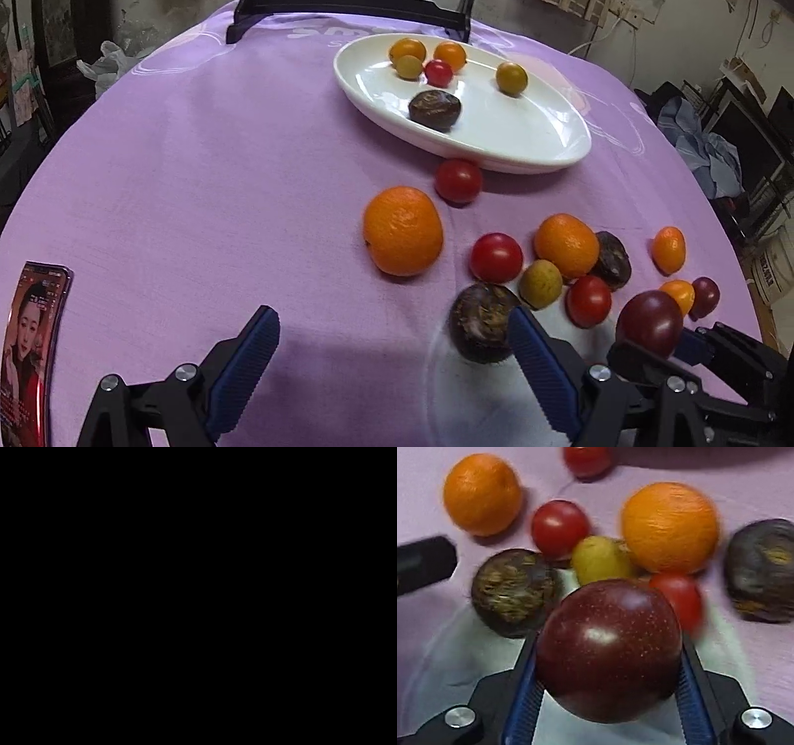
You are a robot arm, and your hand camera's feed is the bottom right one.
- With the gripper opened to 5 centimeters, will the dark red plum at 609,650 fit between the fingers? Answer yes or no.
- Yes
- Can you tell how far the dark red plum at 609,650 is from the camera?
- Its depth is about 98 millimeters.
